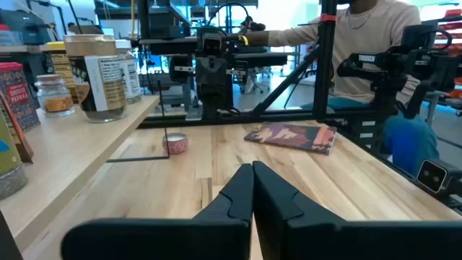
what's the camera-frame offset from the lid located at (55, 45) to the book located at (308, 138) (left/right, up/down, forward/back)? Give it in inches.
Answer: Right by 19.9 inches, down by 6.3 inches and forward by 10.1 inches
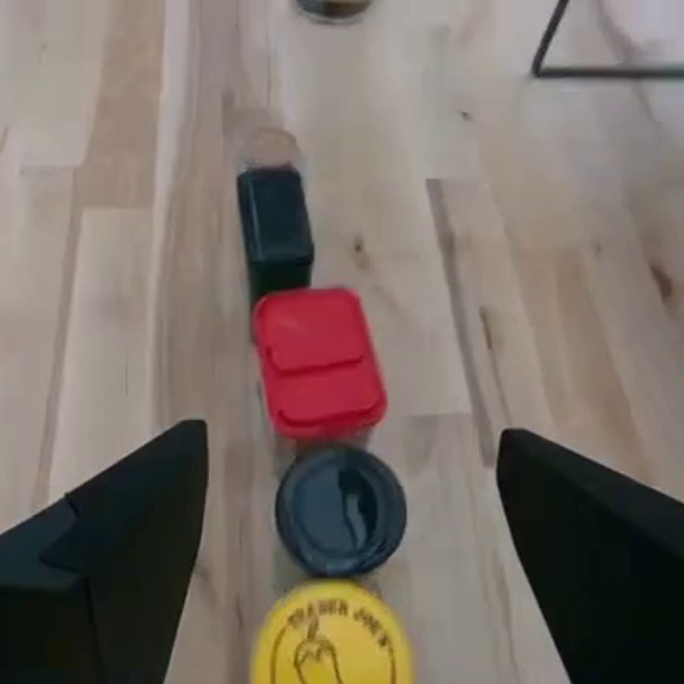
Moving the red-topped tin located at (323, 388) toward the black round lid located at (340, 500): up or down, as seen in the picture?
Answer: Down
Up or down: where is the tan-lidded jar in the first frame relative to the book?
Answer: Up
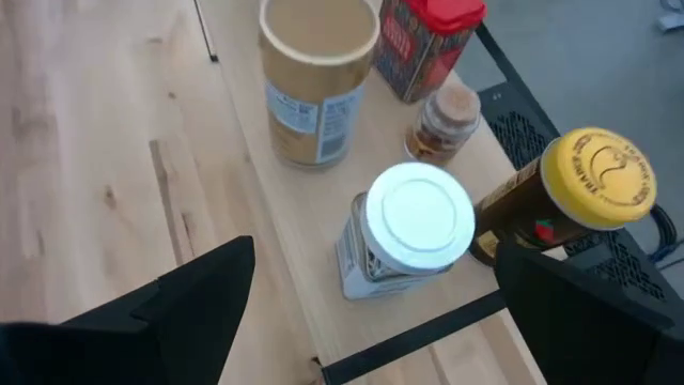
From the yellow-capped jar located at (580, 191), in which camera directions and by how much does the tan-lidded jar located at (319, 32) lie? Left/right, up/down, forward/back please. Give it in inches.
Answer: Left by 4.6 inches, up by 3.0 inches and forward by 0.6 inches
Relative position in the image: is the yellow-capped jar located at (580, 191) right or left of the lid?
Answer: Right
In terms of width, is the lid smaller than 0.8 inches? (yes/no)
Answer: No
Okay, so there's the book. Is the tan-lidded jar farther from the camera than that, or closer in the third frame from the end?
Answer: Closer
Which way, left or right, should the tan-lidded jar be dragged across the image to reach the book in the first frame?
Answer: Right
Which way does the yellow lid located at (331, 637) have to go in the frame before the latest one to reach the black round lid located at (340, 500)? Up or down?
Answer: Up
